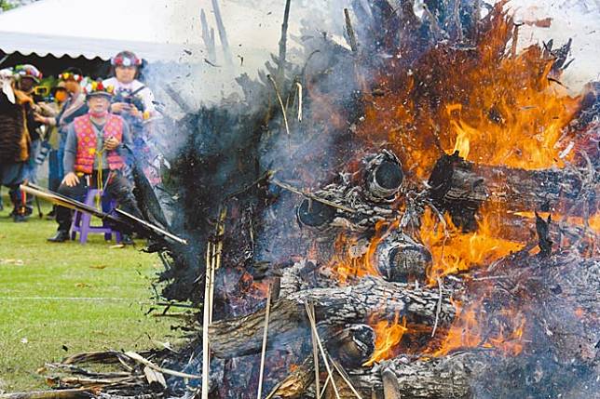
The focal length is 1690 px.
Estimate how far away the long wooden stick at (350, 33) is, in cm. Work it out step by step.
Opposite edges: (344, 8), (355, 52)
Actual size ≈ 22.3 cm
Apparent size = √((355 − 344)² + (52 − 8)²) = 45 px
Distance from the camera = focal length × actual size / apparent size = 1690 × 22.3 / 45 = 837.5 cm
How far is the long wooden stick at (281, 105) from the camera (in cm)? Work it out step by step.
Opposite edges: (268, 74), (289, 135)
Actual size ≈ 31.0 cm
Apparent size = √((289 − 268)² + (135 − 74)²) = 65 px
Distance from the camera = focal length × actual size / apparent size = 1690 × 31.0 / 65 = 806.0 cm
